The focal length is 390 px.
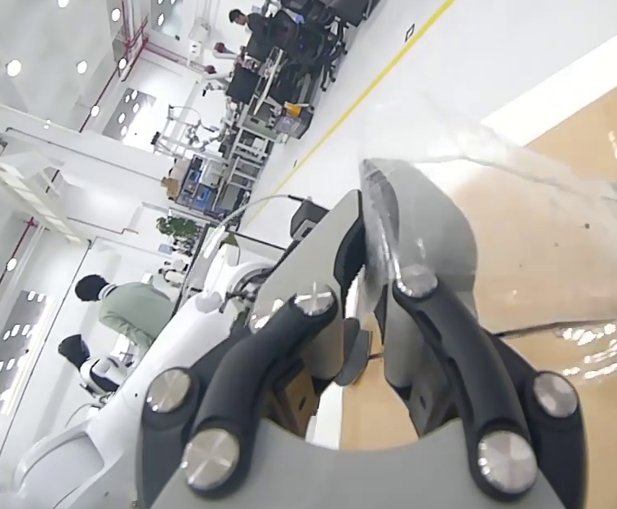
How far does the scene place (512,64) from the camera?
4.682ft

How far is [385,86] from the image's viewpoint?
2703 mm

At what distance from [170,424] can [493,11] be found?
218.7 cm

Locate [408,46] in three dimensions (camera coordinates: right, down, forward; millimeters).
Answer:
(662, -1439, 2494)

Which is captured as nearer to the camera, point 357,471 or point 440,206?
point 357,471

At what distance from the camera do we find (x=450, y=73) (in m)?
1.908

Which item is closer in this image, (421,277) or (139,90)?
(421,277)

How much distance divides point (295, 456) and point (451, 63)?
2.261 m

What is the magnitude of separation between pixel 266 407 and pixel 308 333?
1.5 centimetres

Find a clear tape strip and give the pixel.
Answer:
[560, 234]

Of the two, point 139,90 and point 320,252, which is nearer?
point 320,252

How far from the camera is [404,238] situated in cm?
9.5

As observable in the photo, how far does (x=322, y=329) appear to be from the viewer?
8.3 cm

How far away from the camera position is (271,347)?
79 mm

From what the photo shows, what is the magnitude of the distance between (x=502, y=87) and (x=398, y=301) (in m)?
1.732

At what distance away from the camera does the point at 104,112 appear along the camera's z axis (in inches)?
232.69

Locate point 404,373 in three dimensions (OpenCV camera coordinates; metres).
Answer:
(0.022, 0.028, 0.093)

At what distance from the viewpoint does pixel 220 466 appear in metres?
0.063
